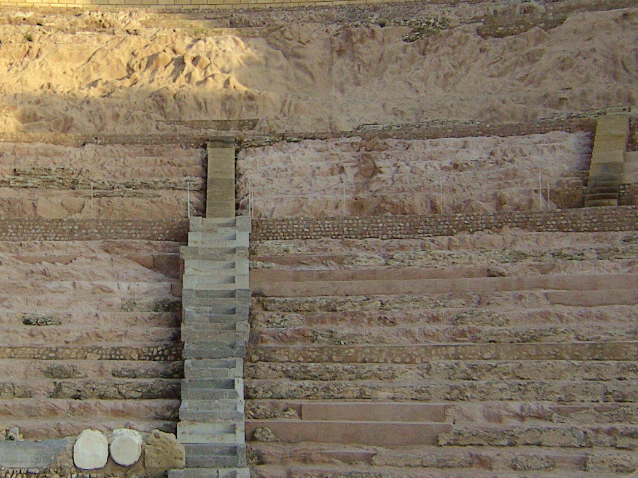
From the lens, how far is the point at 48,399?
12.2 meters

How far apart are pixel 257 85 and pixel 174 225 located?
6.95 meters

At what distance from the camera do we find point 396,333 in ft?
45.0

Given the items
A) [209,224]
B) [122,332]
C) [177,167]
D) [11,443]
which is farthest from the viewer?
[177,167]

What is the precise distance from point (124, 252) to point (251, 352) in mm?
3056

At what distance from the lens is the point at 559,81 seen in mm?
23186

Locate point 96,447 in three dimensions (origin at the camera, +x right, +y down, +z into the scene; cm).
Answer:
(-205, 193, 1132)

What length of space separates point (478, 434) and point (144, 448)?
3.13 meters

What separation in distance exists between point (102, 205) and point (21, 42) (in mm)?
5887

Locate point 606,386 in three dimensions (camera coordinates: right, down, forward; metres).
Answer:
(2.71, 1.40, 12.36)

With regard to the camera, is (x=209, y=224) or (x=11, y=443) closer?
(x=11, y=443)

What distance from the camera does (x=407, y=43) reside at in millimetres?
24233

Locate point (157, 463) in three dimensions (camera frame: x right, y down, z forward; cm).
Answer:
(-149, 207, 1137)

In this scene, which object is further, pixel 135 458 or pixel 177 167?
pixel 177 167

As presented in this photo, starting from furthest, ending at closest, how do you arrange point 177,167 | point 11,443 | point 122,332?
1. point 177,167
2. point 122,332
3. point 11,443

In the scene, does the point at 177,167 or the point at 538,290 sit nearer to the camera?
the point at 538,290

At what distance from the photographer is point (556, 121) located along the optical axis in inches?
795

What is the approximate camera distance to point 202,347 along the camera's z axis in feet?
44.4

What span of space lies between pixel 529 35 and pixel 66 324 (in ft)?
42.9

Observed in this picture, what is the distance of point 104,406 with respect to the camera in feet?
40.3

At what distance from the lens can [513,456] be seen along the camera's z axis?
1163cm

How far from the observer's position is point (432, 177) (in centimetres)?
1934

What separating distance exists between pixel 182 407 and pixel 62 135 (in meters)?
9.15
